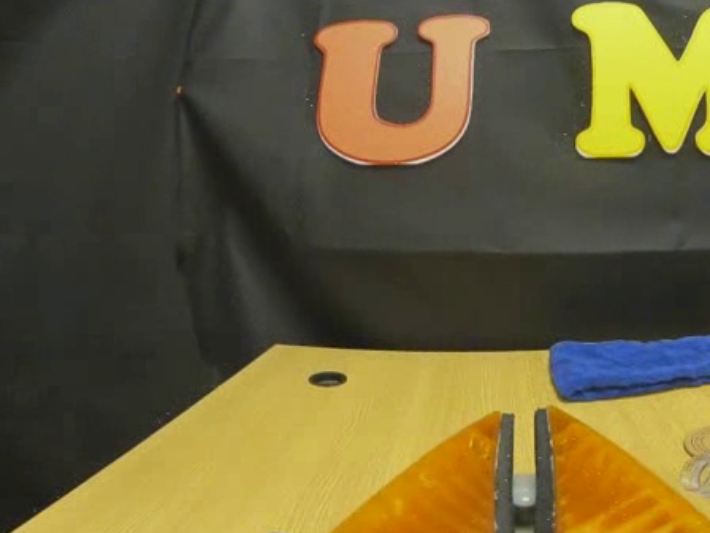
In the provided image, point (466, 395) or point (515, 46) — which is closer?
point (466, 395)

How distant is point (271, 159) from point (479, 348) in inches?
19.33

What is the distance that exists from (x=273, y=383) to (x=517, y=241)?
423 millimetres

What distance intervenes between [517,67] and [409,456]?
2.089 feet

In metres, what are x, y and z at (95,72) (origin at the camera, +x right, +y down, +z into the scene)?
(-0.466, -0.331, 0.715)

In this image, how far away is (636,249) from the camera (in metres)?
0.649

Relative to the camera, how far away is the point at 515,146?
2.312 ft

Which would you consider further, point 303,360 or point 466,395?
point 303,360

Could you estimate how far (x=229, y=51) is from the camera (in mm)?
852

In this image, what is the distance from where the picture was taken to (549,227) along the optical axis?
69.4 cm

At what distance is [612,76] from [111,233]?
852 mm

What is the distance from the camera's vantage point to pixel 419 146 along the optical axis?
2.493ft

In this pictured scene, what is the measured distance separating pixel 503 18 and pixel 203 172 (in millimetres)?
603

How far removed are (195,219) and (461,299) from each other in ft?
1.644

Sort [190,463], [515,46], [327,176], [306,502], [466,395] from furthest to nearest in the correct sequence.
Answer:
[327,176], [515,46], [466,395], [190,463], [306,502]

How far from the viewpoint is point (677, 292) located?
641 millimetres

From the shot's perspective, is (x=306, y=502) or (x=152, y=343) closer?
(x=306, y=502)

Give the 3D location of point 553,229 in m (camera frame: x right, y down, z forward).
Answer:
(0.288, -0.060, 0.692)

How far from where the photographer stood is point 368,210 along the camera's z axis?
795mm

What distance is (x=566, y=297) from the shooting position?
70.1 cm

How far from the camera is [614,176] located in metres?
0.654

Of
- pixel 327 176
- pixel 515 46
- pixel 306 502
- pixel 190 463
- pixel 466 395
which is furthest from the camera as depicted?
pixel 327 176

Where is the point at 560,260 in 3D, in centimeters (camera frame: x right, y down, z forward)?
(29.6, -0.6, 69.2)
